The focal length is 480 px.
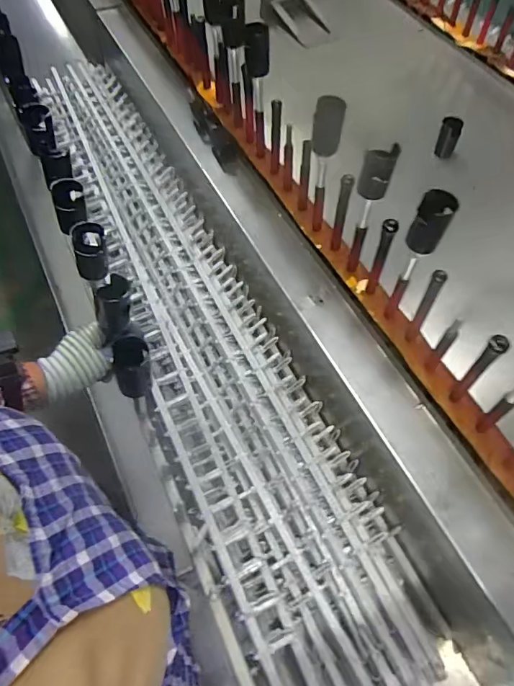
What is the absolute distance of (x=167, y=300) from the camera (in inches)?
36.58

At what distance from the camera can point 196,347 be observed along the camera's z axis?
872mm

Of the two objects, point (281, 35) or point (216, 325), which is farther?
point (281, 35)

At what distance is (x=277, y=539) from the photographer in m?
0.720

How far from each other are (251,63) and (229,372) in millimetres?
502

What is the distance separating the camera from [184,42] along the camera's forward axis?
1013mm

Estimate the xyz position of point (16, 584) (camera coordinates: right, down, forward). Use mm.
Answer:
(-129, 129, 258)

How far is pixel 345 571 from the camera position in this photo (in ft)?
2.203

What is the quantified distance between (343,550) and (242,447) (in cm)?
21.3

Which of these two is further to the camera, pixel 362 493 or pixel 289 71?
pixel 289 71

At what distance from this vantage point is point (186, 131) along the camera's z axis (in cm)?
104.3

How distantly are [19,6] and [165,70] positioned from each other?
81.3 centimetres

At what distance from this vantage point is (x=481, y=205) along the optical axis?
0.964m

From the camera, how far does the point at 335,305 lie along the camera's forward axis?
76.6 centimetres

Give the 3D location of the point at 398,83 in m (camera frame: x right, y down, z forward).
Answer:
(0.317, -0.582, 1.078)

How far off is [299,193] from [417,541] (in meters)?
0.605

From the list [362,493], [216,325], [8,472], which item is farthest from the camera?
[216,325]

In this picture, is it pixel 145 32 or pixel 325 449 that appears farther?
pixel 145 32

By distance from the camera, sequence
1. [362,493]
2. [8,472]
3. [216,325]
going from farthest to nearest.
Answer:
[216,325], [362,493], [8,472]

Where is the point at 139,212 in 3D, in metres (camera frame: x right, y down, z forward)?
(-0.252, -0.278, 1.031)

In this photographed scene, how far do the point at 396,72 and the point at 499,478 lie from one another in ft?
3.050

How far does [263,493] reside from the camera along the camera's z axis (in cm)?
73.4

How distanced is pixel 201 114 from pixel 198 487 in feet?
2.436
